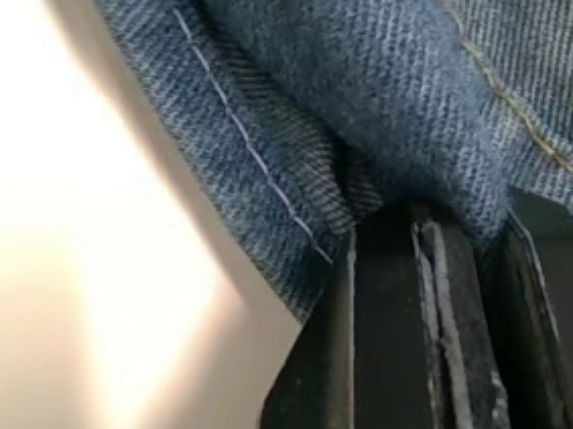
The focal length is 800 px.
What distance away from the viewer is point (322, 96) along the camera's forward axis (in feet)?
0.27

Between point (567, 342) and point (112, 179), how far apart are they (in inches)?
2.34

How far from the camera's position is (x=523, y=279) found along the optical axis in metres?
0.07

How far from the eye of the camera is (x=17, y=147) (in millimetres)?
98

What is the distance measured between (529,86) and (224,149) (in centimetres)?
4.0

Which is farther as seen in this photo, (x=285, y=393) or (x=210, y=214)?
(x=210, y=214)

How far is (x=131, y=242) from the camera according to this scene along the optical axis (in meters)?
0.10

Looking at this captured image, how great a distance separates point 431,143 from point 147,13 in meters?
0.04

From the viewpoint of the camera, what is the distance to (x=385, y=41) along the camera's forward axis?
7.8 centimetres

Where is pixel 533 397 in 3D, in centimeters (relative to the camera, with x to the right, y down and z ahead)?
(2.0, 1.5, 6.4)

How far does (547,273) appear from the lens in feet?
0.23

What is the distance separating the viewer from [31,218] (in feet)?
0.32

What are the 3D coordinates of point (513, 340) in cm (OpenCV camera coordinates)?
(2.0, 1.1, 7.0)

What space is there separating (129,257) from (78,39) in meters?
0.03

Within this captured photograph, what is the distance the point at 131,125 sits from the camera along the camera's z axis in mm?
102

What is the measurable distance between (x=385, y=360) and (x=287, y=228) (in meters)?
0.03

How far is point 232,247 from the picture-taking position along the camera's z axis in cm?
10.4

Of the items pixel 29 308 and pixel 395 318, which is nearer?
pixel 395 318

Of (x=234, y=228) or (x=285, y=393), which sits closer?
(x=285, y=393)

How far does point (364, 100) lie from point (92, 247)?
0.04 meters

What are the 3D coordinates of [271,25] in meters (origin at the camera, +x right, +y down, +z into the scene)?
(-0.001, -0.020, 0.084)
